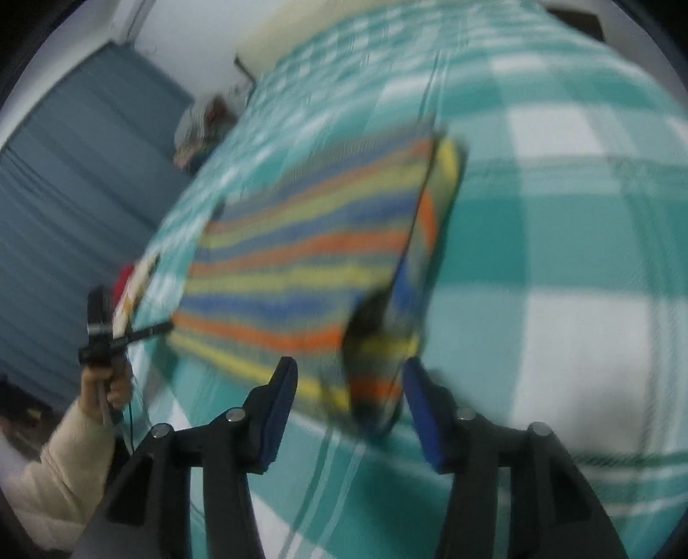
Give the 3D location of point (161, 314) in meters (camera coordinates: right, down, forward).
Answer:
(-0.388, 0.040, 0.455)

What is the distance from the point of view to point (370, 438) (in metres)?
0.127

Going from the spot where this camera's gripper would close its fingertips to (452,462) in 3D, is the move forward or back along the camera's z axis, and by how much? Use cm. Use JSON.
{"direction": "back", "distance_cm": 6.7}

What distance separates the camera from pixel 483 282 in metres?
0.132

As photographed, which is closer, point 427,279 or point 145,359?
point 427,279

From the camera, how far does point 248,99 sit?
136.8 cm

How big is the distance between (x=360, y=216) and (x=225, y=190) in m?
0.498

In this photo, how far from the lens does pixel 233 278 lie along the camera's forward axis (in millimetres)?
296

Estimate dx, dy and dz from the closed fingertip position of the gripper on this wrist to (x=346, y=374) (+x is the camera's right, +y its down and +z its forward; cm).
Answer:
(-0.1, 1.0, 1.9)

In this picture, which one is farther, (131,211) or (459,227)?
(131,211)

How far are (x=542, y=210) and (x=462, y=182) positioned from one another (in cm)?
6.3

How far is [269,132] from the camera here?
64.1 cm

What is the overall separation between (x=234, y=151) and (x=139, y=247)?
1388mm

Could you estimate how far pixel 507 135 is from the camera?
15.4 cm

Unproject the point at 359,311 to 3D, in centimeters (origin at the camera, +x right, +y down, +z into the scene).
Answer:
(0.8, 1.0, 16.1)

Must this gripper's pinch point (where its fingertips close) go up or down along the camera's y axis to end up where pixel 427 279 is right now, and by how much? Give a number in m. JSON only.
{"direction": "up", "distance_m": 0.046}

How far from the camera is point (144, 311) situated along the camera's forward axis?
0.589 m

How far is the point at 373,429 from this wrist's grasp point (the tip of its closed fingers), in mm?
37

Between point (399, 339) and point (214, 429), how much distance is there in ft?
0.344

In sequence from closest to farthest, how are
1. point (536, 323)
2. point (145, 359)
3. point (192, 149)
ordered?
1. point (536, 323)
2. point (145, 359)
3. point (192, 149)

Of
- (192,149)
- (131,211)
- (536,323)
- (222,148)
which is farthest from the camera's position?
(192,149)

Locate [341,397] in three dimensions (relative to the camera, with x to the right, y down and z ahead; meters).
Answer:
(-0.003, 0.059, 0.143)

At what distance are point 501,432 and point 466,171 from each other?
172 mm

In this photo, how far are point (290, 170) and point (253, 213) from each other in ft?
0.270

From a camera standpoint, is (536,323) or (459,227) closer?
(536,323)

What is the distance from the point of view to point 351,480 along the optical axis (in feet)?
0.395

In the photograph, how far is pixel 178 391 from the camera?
0.901 ft
